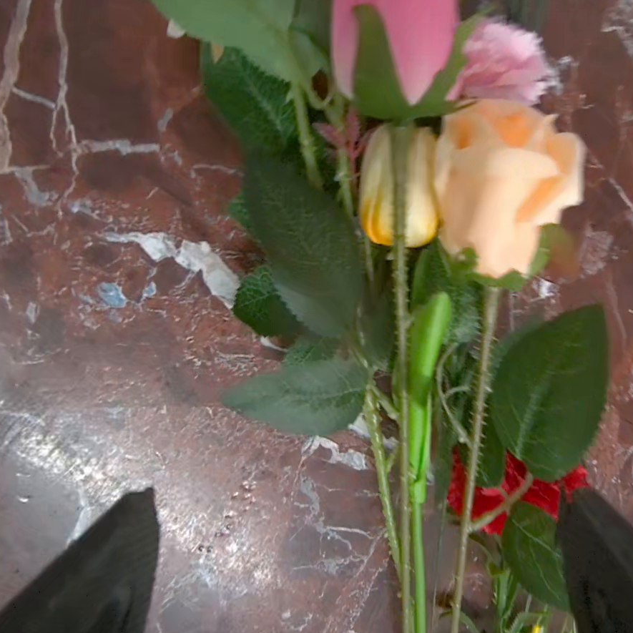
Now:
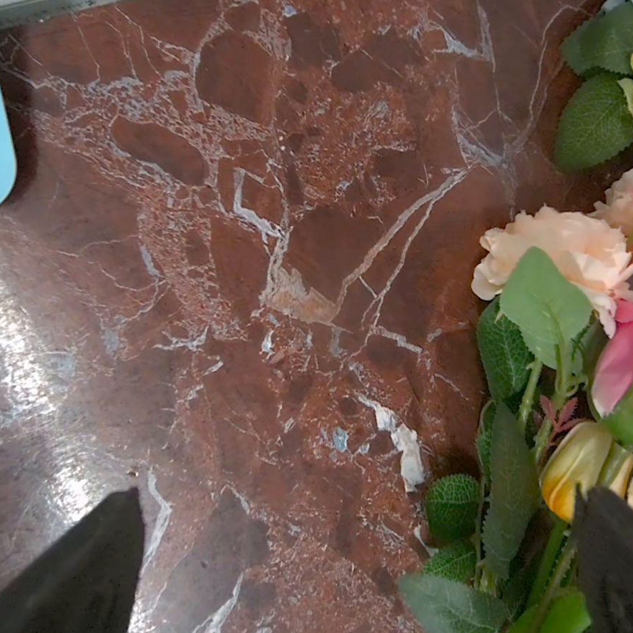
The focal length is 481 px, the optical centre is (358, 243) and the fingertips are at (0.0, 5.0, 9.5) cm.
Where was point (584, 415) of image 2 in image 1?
[368, 120]
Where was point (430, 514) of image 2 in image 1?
[256, 316]
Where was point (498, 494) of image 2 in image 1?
[284, 255]
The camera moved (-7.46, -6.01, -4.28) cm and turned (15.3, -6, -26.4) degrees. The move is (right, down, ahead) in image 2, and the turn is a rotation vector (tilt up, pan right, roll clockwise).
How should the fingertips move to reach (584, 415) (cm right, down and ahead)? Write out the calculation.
In image 1: (368, 120)
Lens distortion: small
Without the rotation = (368, 120) rotated by (-15.3, 6, 26.4) degrees = (440, 274)
Shift in x = 440 - 584 = -144 px
Pixels from centre = 440 - 358 = 82 px
Depth = (focal length * move right - pixels from centre * move ahead) / shift = (481 * (-7.46) - 82 * (-4.28)) / (-144) = (-3588.26 - (-350.96)) / (-144) = -3237.3 / (-144) = 22.5 cm
Right of the camera ≈ 10.6 cm
Down from the camera ≈ 7.5 cm
From the fingertips = (right, down, depth) - fingertips = (10.6, 7.5, 22.5) - (0.0, 5.0, 9.5) = (10.6, 2.5, 13.0) cm
If I closed now, would that point be between the fingertips? no
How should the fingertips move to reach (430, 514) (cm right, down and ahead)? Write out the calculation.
In image 1: (256, 316)
Lens distortion: small
Without the rotation = (256, 316) rotated by (-15.3, 6, 26.4) degrees = (249, 403)
Shift in x = 249 - 430 = -181 px
Pixels from centre = 249 - 358 = -109 px
Depth = (focal length * move right - pixels from centre * move ahead) / shift = (481 * (-7.46) - (-109) * (-4.28)) / (-181) = (-3588.26 - 466.52) / (-181) = -4054.78 / (-181) = 22.4 cm
Right of the camera ≈ 3.4 cm
Down from the camera ≈ 11.8 cm
From the fingertips = (right, down, depth) - fingertips = (3.4, 11.8, 22.4) - (0.0, 5.0, 9.5) = (3.4, 6.8, 12.9) cm
If I closed now, would that point be between the fingertips? no
